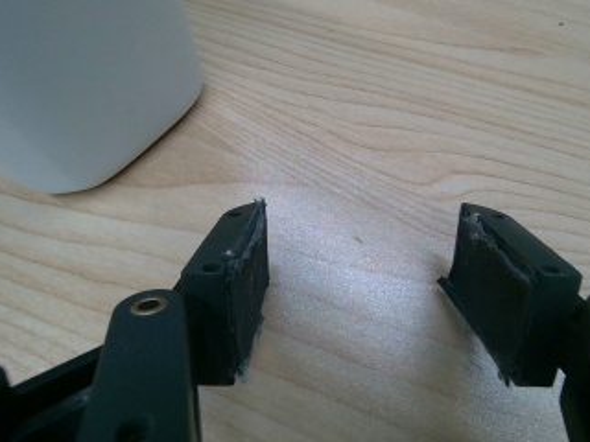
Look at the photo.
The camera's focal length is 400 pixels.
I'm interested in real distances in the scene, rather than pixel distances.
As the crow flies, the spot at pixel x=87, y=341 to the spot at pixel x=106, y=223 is 3.4 cm.
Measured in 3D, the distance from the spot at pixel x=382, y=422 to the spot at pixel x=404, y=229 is 5.1 cm.
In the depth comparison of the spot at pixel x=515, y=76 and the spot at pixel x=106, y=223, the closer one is the spot at pixel x=106, y=223.
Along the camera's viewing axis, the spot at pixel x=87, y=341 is 10.4 cm out.
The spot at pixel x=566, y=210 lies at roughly 11.3 cm from the camera.
